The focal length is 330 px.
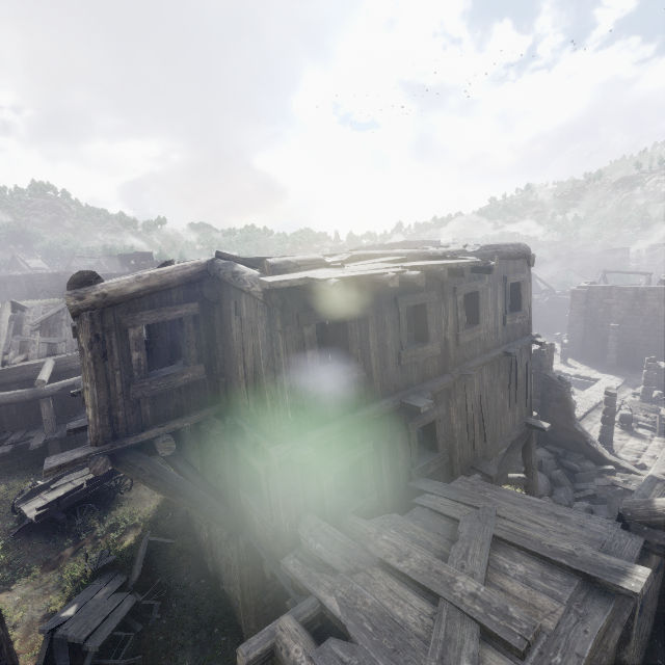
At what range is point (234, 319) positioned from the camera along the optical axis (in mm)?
6164

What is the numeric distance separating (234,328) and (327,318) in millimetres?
1829

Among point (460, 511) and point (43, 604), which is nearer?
point (460, 511)

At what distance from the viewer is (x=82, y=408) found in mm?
17641

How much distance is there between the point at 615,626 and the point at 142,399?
763cm

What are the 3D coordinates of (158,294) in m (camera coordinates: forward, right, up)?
(6.20, -3.25, 0.71)

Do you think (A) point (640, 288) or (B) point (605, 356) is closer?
(A) point (640, 288)

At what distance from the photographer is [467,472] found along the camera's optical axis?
871 cm

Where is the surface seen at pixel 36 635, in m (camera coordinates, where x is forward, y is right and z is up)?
(8.34, -7.42, -7.60)

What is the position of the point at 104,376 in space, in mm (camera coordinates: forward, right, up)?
(5711, -3917, -758)

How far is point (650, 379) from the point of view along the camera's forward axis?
20328 millimetres

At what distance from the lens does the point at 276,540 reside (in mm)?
6137

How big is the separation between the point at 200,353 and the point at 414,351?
447 centimetres

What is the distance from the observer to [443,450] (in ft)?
26.6

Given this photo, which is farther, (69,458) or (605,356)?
(605,356)

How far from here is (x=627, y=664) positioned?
17.2 feet

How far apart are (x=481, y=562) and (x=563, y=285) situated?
68.9m

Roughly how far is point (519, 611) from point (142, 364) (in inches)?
257

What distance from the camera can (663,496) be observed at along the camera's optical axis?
5.39 metres

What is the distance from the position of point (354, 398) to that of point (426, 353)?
217cm

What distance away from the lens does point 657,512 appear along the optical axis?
15.6ft

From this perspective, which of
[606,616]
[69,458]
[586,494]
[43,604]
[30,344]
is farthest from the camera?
[30,344]

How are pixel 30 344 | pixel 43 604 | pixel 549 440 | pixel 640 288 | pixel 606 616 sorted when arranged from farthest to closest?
pixel 640 288
pixel 30 344
pixel 549 440
pixel 43 604
pixel 606 616
